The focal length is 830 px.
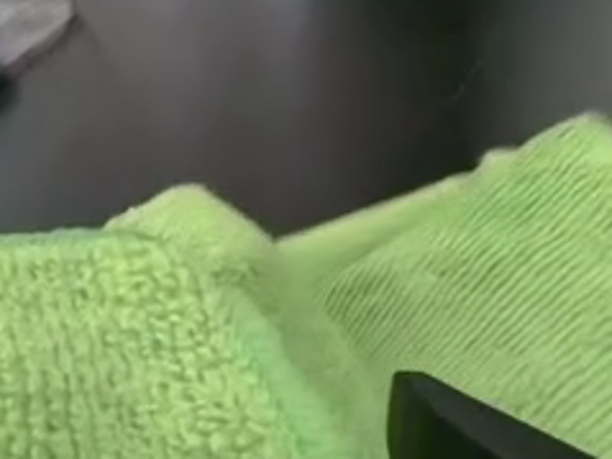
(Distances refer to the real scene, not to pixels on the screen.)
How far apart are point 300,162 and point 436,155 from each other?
4.3 centimetres

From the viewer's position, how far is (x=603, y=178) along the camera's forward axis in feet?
0.78

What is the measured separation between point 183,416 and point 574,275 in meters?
0.14

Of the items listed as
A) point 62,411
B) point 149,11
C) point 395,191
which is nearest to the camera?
point 62,411

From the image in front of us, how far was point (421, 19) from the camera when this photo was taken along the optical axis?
347 millimetres

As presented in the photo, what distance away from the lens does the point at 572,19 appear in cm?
32.4

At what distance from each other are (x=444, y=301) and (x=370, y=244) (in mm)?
28

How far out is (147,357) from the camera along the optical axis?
3.67 inches

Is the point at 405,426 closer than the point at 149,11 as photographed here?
Yes

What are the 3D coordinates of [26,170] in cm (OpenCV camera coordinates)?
(-10.9, -2.3, 31.3)

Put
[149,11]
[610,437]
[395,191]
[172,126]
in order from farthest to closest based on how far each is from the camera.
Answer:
[149,11] → [172,126] → [395,191] → [610,437]

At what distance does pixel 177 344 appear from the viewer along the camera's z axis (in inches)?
3.76

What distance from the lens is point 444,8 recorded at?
0.35 meters

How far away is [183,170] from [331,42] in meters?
0.09

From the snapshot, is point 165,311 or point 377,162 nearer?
point 165,311

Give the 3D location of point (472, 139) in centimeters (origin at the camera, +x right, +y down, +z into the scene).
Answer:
(5.0, -2.8, 27.6)

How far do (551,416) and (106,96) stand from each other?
0.773 feet

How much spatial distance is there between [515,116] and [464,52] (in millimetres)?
49

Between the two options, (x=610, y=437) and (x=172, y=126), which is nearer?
(x=610, y=437)

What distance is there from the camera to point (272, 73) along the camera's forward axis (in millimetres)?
334

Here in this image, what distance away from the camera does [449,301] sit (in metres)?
0.21

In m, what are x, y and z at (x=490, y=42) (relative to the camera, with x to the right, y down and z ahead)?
(0.065, -0.068, 0.322)

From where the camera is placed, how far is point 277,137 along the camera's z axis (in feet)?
0.98
